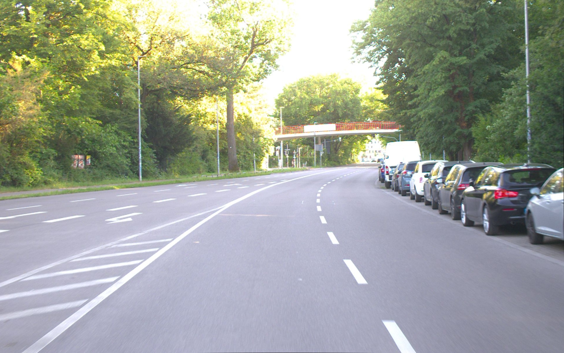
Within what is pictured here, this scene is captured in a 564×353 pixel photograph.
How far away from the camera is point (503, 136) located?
138 ft

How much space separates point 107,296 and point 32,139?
148 ft

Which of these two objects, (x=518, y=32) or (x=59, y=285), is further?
(x=518, y=32)

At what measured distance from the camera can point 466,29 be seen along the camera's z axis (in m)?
57.6

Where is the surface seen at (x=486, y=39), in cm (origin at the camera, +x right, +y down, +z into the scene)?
(1217, -777, 5921)

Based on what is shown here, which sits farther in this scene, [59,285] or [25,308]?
[59,285]

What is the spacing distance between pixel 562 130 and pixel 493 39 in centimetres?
2631

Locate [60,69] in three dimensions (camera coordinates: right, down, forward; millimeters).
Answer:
(-11866, -5536, 54351)

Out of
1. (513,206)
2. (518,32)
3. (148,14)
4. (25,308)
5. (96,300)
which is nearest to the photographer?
(25,308)

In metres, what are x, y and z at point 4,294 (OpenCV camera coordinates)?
(-3.26, 1.42, 11.93)

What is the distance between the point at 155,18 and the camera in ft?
237

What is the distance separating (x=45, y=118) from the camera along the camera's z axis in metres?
46.3

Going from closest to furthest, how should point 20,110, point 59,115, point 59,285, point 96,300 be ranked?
point 96,300 → point 59,285 → point 20,110 → point 59,115

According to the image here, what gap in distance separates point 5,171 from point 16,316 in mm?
37711

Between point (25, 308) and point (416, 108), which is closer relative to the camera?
point (25, 308)

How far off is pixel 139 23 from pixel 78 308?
2108 inches

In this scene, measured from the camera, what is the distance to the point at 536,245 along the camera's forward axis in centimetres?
1871

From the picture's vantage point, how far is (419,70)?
71.8 m

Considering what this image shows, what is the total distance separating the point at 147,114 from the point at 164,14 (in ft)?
23.8

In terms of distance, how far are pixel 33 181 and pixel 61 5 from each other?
1274 centimetres

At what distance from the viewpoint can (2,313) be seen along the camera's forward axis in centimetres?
1035

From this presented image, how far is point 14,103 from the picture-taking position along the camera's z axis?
42.2 meters

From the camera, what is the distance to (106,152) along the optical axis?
64.5 meters
